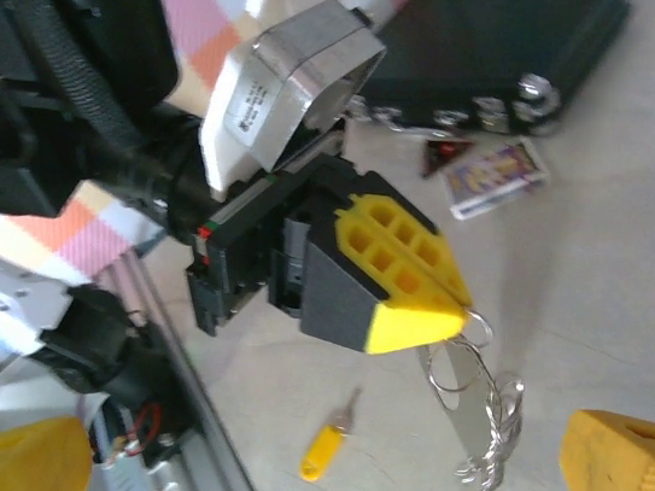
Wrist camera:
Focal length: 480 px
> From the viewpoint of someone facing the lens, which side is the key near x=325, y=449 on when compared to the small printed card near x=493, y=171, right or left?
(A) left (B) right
B
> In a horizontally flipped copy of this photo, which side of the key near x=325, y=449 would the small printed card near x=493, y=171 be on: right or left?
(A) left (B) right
A
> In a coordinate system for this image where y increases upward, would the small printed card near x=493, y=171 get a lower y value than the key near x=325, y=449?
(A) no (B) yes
A
